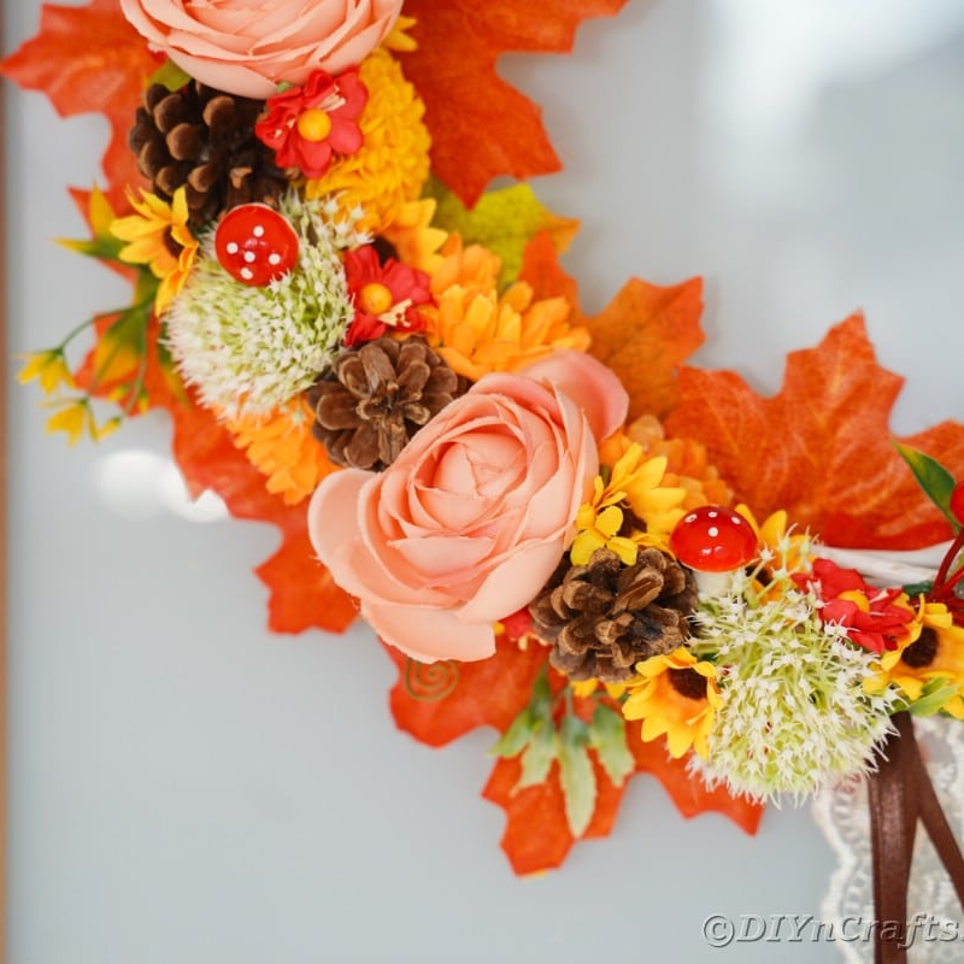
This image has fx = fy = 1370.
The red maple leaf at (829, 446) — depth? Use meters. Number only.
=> 0.327
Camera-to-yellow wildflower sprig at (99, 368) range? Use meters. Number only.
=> 0.356
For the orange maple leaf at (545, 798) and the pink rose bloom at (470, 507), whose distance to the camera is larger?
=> orange maple leaf
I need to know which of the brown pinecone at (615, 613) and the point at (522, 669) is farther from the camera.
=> point at (522, 669)
